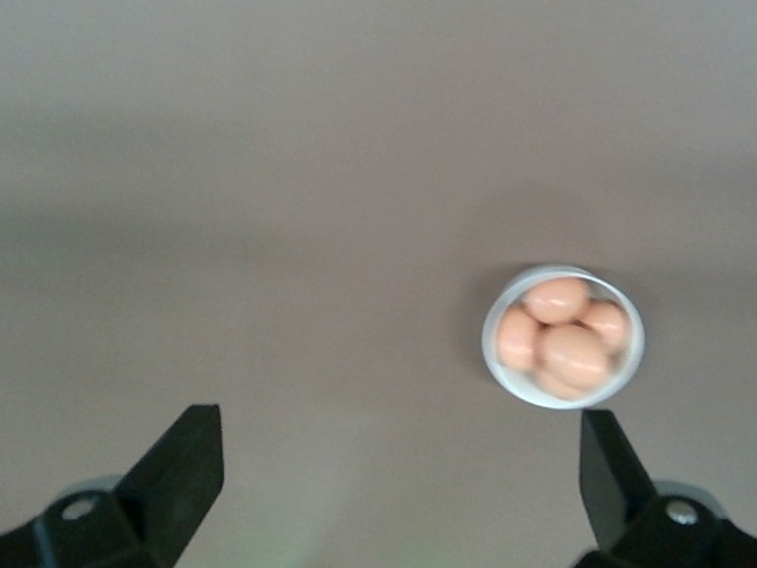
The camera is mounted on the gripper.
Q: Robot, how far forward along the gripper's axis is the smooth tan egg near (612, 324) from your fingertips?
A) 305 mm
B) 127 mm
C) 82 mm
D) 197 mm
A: A
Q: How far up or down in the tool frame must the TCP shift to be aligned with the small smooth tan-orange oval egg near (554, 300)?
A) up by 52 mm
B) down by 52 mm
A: B
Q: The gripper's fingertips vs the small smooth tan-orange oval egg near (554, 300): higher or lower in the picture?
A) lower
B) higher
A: A
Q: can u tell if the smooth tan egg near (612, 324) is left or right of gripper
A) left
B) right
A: B
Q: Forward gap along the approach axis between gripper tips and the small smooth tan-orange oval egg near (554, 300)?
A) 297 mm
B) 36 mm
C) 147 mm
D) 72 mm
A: A
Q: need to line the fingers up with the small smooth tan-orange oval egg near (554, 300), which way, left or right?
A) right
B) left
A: A
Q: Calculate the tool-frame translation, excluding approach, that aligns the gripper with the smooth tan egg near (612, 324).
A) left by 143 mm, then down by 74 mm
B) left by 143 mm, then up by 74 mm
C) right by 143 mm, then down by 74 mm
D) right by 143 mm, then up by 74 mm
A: C
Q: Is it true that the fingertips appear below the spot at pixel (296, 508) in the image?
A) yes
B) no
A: B
